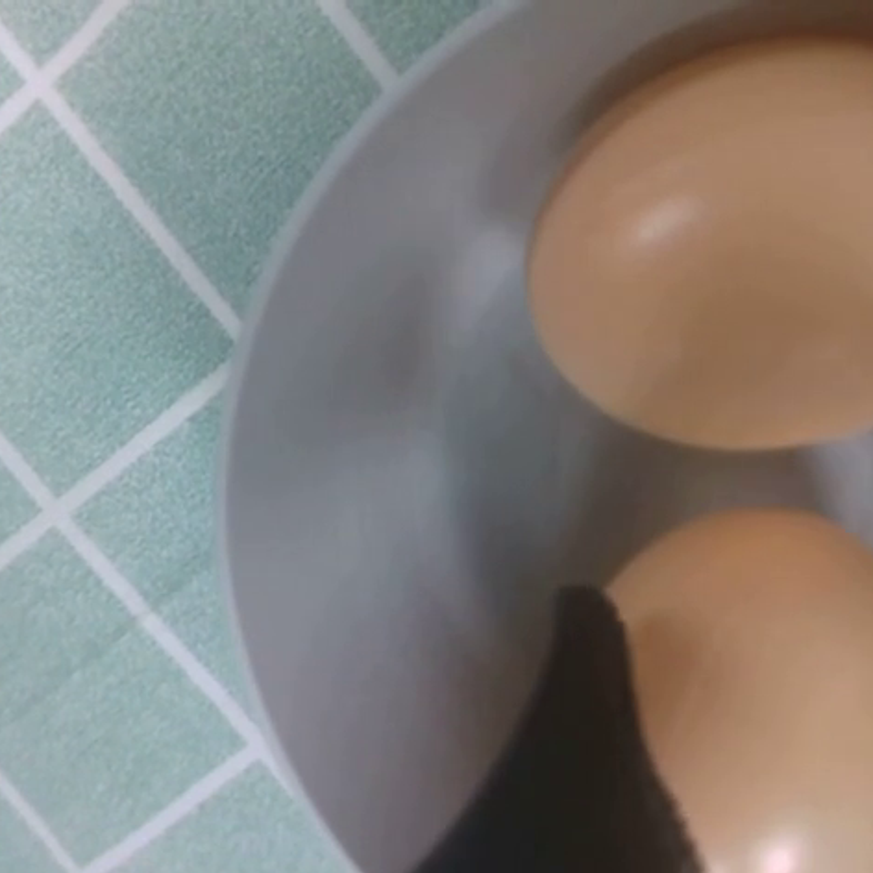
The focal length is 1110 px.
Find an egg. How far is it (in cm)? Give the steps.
Location: (785, 241)
Edges: (754, 45), (810, 441)
Apparent span = sqrt((810 - 754)**2 + (441 - 45)**2) = 400 px
True span ~ 4.0 cm
Distance from the camera = focal length * true span / apparent span = 1110 * 4.0 / 400 = 11.1 cm
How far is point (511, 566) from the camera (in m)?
0.157
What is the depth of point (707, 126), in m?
0.106
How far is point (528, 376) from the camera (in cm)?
15.3
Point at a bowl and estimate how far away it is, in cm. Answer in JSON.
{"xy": [424, 481], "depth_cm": 15.4}
